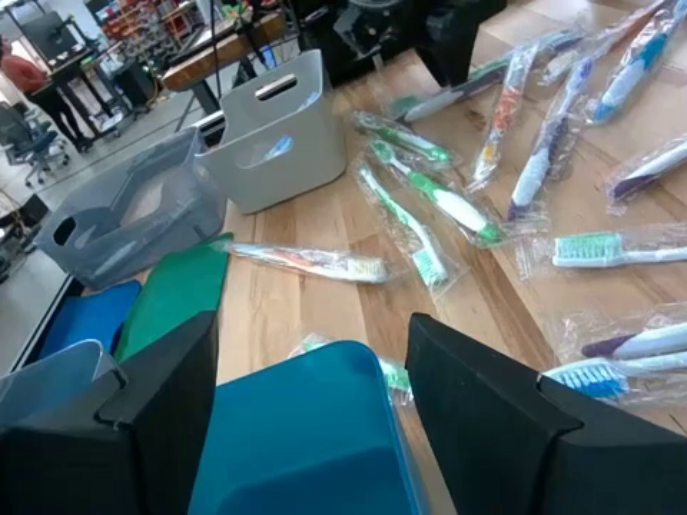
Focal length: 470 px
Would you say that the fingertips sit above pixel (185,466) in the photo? Yes.
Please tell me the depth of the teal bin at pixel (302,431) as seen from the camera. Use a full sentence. The teal bin at pixel (302,431) is at a depth of 22.3 centimeters.
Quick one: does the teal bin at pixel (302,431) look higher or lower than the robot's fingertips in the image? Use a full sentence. The teal bin at pixel (302,431) is lower in the image.
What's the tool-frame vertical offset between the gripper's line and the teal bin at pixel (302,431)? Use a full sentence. For the arm to point straight at the teal bin at pixel (302,431), its up/down shift in the gripper's own frame is 9.8 centimeters down.
